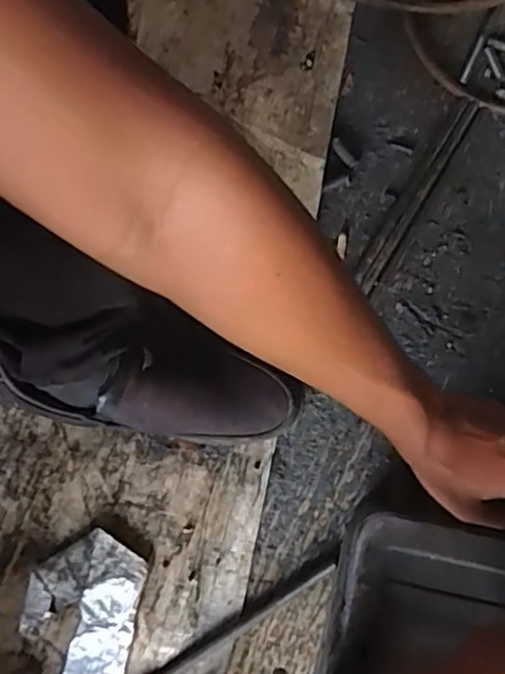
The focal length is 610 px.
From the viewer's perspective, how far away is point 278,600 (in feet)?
1.689

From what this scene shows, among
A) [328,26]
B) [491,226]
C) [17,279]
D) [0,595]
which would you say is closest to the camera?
[17,279]

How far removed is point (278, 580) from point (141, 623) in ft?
0.386

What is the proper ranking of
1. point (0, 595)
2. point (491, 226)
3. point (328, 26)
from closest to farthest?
1. point (0, 595)
2. point (491, 226)
3. point (328, 26)

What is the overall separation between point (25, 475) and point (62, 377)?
146 millimetres

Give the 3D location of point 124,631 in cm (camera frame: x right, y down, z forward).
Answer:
(-10.3, 24.6, 52.3)

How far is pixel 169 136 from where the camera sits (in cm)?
22.9

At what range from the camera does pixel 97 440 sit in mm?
572

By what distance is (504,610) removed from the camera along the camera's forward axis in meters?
0.437

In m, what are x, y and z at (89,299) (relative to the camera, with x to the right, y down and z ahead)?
(-0.108, -0.025, 0.433)

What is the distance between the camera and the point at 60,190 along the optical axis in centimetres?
23.5

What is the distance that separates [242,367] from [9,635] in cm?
29.1

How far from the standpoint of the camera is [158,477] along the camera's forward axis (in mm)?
556

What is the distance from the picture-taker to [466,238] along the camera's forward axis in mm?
595

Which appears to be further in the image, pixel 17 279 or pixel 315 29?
pixel 315 29

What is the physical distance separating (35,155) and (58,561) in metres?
0.416

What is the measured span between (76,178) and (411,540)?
1.215 ft

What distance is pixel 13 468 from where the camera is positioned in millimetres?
569

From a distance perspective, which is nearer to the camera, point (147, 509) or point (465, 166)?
point (147, 509)

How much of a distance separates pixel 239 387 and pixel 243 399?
1.0cm

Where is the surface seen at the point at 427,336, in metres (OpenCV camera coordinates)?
(0.172, 0.000, 0.572)

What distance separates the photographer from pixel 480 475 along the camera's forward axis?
392mm

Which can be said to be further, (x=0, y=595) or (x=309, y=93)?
(x=309, y=93)
